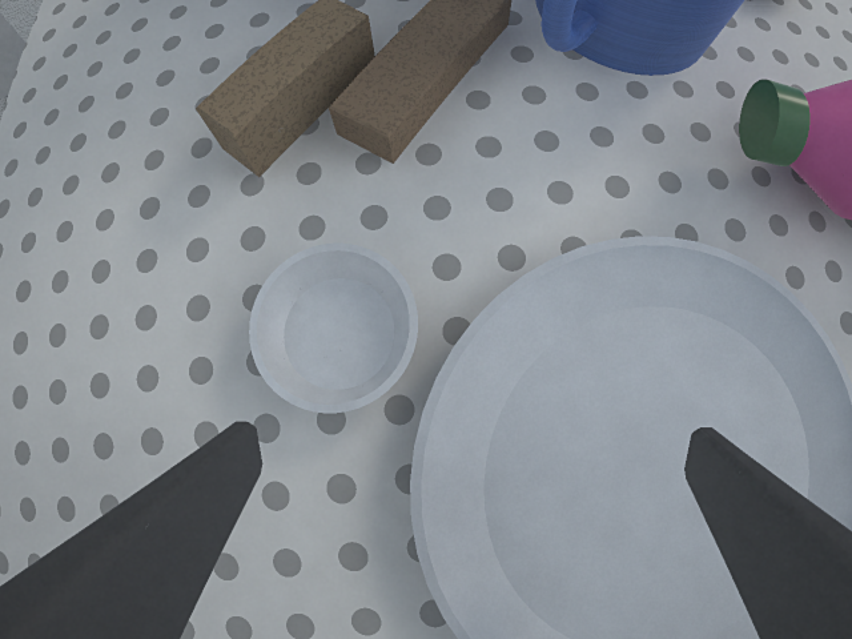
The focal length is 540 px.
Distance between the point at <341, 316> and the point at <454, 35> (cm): 10.9 cm
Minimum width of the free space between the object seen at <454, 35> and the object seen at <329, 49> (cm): 0.8 cm
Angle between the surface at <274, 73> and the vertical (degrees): 90°
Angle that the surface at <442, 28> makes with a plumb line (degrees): 90°
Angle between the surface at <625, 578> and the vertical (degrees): 90°
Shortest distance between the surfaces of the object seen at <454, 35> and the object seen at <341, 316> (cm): 3.7 cm
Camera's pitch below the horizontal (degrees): 76°
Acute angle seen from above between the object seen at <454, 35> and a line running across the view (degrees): 58°
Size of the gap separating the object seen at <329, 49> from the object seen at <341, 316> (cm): 4.1 cm
